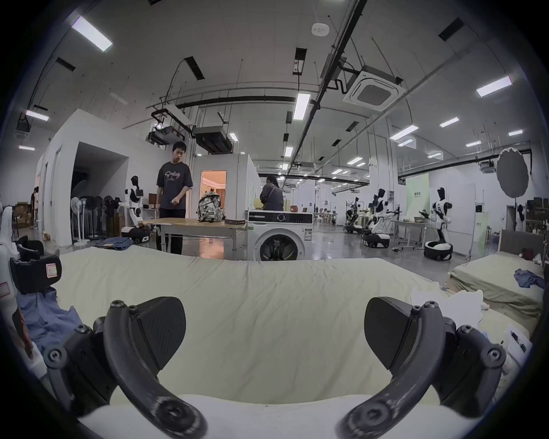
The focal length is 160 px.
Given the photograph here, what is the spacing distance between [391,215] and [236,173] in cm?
557.8

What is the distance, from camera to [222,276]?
0.647 meters

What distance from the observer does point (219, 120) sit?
6566 mm

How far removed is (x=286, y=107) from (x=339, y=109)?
2231 millimetres

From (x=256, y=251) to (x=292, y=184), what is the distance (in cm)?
659.9

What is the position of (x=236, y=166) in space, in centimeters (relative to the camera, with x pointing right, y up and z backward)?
(-154.7, 212.9, -621.6)

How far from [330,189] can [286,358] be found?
779.7cm

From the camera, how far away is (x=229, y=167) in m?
6.203

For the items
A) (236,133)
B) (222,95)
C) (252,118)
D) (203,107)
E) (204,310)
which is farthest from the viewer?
(236,133)

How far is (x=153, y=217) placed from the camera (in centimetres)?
452.3

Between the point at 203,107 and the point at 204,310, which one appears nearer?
the point at 204,310

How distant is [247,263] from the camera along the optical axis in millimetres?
840

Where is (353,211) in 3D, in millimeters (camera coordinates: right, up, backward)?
(3377, 365, -6442)

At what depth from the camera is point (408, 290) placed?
45.9 centimetres

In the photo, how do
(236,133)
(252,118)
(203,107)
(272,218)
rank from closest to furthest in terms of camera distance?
(272,218)
(203,107)
(252,118)
(236,133)

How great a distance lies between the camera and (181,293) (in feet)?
1.500

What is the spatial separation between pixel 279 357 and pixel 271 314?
0.153 metres

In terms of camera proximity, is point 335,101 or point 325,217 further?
point 325,217

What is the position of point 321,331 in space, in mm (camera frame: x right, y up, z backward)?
(118, -278, -331)

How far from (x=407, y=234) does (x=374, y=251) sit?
2136 mm

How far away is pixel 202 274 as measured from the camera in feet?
2.121

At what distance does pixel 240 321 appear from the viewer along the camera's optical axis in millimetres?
365

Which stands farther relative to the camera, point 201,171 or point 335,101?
point 201,171
